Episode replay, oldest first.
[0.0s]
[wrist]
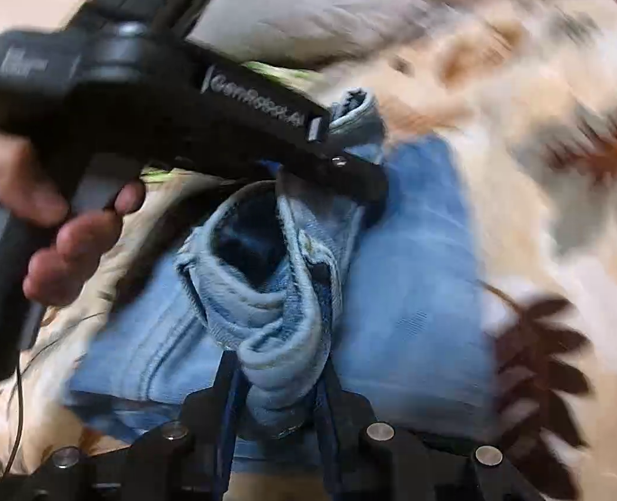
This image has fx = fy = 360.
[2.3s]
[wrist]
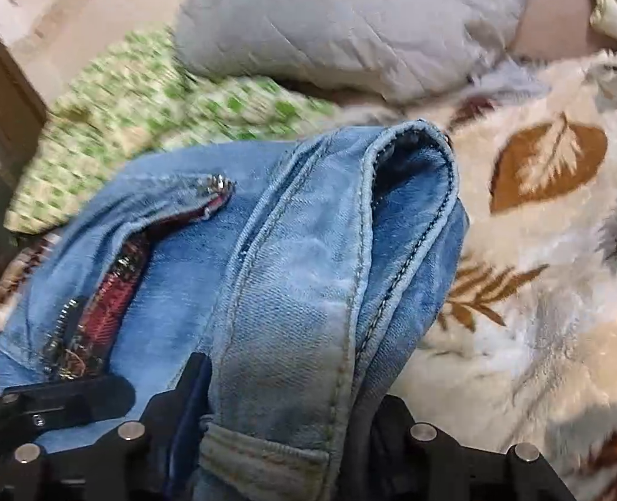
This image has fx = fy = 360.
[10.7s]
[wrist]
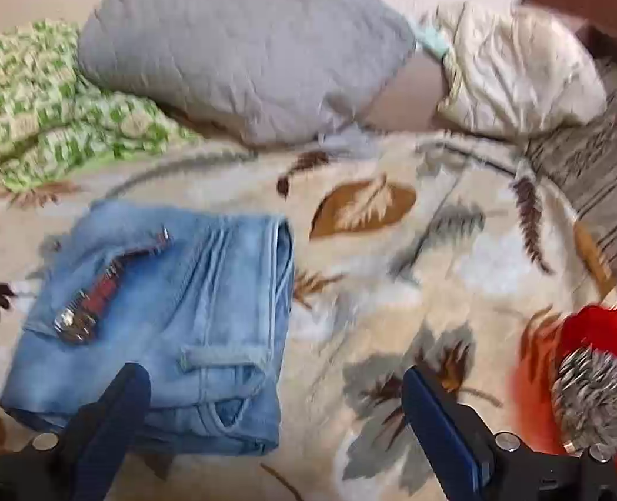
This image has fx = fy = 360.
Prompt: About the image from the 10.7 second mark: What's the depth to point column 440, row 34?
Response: 24.8 inches

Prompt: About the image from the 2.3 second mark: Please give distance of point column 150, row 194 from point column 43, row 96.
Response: 50.4 inches

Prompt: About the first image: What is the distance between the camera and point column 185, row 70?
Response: 3.5 inches

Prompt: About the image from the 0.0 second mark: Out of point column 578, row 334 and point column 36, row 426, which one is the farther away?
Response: Point column 36, row 426

